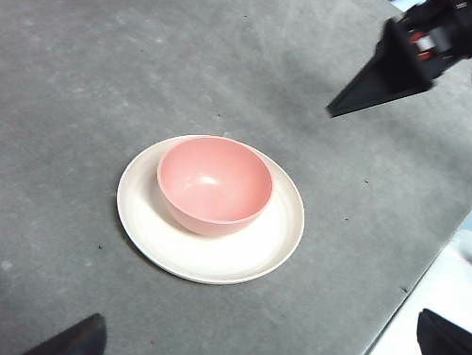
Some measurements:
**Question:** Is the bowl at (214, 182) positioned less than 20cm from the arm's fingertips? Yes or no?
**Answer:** No

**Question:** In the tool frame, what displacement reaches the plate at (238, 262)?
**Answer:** 2.7cm to the left, then 12.6cm down, then 29.6cm forward

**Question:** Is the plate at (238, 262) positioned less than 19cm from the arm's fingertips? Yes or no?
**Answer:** No

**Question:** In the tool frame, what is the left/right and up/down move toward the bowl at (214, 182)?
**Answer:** 5.8cm to the left, then 6.2cm down

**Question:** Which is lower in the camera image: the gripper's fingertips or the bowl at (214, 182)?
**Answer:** The gripper's fingertips

